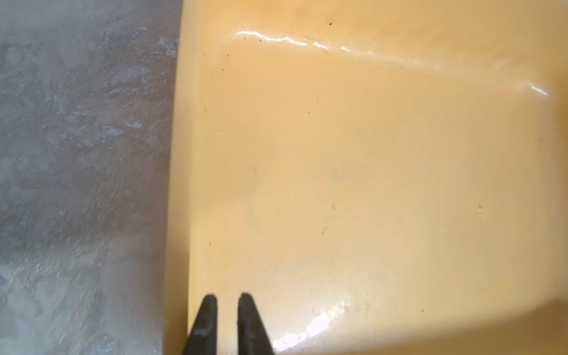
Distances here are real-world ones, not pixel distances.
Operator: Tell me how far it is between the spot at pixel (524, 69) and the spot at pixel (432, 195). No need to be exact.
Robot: 12 centimeters.
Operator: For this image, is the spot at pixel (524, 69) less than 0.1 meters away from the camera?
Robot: No.
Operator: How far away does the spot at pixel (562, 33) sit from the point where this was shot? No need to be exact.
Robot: 21 centimeters.
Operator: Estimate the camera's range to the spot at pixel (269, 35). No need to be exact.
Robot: 18 centimeters.
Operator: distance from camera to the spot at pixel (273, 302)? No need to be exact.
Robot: 18 centimeters.
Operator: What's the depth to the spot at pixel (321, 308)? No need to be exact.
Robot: 19 centimeters.
